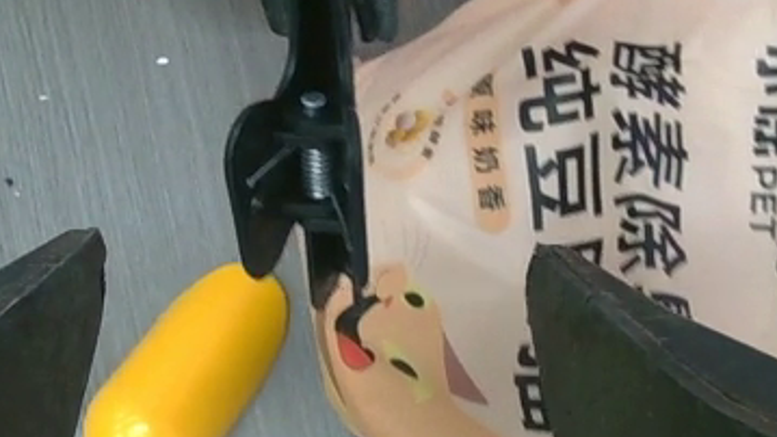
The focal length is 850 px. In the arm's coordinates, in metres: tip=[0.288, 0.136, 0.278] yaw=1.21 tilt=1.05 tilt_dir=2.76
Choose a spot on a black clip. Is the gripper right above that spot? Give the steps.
Black clip: at (293, 159)
Spot straight below the gripper: (309, 266)
Offset right in the picture ≈ -0.004 m
Offset up in the picture ≈ 0.018 m
Picture right, in the arm's axes = (cos(yaw), sin(yaw)) = (cos(1.21), sin(1.21)) = (0.353, 0.936)
Picture up, in the arm's axes = (-sin(yaw), cos(yaw)) = (-0.936, 0.353)
Move = offset right · picture right + offset up · picture up = -0.004 · (0.353, 0.936) + 0.018 · (-0.936, 0.353) = (-0.018, 0.003) m
New position = tip + move = (0.288, 0.136) + (-0.018, 0.003) = (0.270, 0.139) m
Distance to move = √((-0.018)² + 0.003²) = 0.018 m
Lined up (within 0.02 m)? 0.018 < 0.02, so yes
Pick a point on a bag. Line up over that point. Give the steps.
Bag: at (749, 102)
Spot straight below the gripper: (309, 266)
Offset right in the picture ≈ 0.131 m
Offset up in the picture ≈ 0.054 m
Picture right, in the arm's axes = (cos(yaw), sin(yaw)) = (cos(1.21), sin(1.21)) = (0.353, 0.936)
Picture up, in the arm's axes = (-sin(yaw), cos(yaw)) = (-0.936, 0.353)
Move = offset right · picture right + offset up · picture up = 0.131 · (0.353, 0.936) + 0.054 · (-0.936, 0.353) = (-0.004, 0.142) m
New position = tip + move = (0.288, 0.136) + (-0.004, 0.142) = (0.284, 0.278) m
Distance to move = √((-0.004)² + 0.142²) = 0.142 m
Lined up already (within 0.02 m)? 0.142 ≥ 0.02, so no
